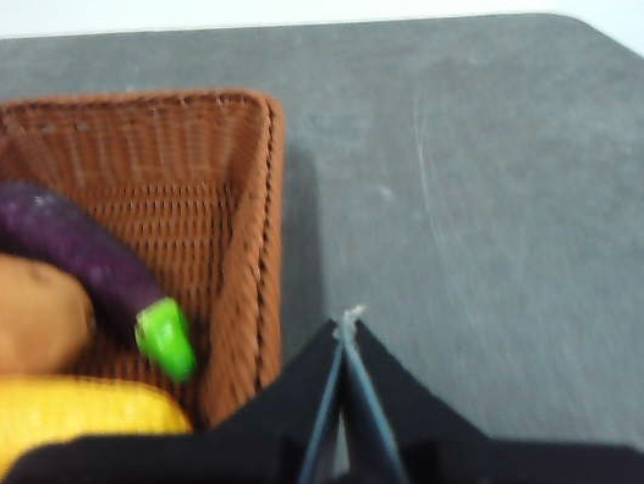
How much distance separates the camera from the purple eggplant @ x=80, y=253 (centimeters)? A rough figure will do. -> 27cm
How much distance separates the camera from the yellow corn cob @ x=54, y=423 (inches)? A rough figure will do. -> 8in
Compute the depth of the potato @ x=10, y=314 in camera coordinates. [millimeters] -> 216mm
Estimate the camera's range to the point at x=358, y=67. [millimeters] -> 576mm
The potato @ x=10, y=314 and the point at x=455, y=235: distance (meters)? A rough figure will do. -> 0.24m
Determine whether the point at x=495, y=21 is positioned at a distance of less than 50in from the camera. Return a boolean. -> True
